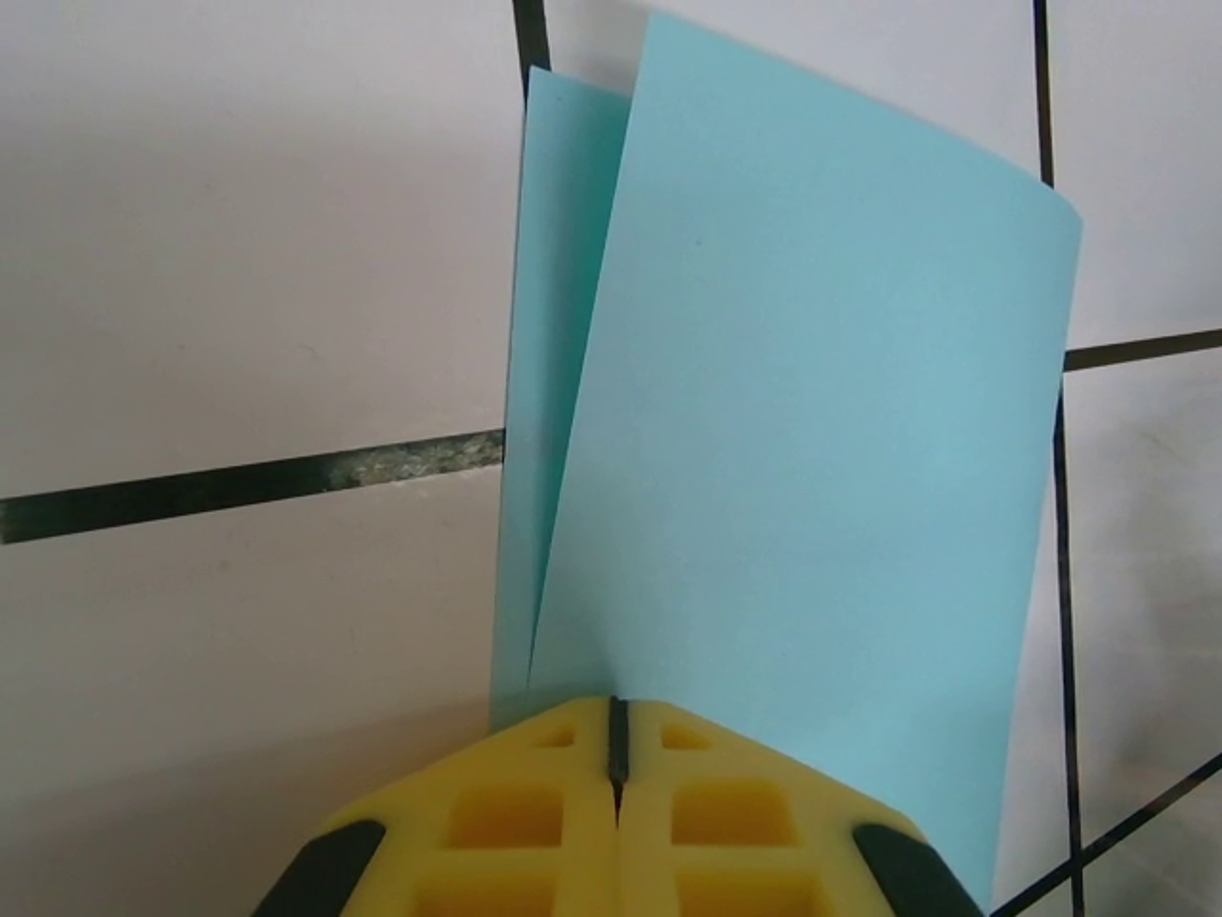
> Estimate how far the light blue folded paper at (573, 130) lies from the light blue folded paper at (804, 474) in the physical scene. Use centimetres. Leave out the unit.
5.7
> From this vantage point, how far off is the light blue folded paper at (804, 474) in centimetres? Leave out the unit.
11.1
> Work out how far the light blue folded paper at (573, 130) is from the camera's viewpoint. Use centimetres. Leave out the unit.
9.0
